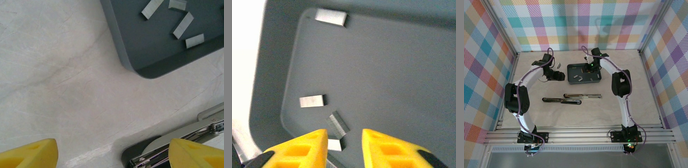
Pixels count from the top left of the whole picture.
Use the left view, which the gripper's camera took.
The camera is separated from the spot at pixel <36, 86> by 17 cm.
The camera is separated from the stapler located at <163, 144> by 21 cm.
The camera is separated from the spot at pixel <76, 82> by 19 cm.
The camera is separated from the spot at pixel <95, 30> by 19 cm.
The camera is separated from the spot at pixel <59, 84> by 18 cm.
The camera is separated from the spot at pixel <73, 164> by 20 cm.
